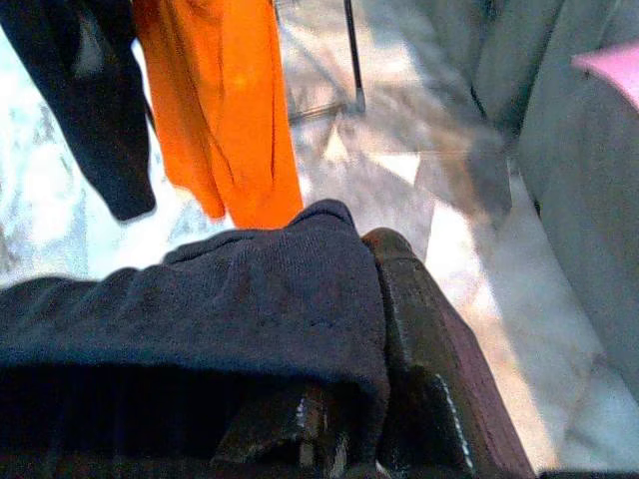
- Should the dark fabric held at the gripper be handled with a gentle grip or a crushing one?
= Gentle
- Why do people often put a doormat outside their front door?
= It lets people wipe dirt off their shoes before going inside.
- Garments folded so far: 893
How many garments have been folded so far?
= So far, 893 garments have been folded.
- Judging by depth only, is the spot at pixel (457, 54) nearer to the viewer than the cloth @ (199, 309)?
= no
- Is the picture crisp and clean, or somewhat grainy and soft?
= The picture is somewhat grainy and soft.
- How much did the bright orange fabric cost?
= I can't tell its price from the photo.
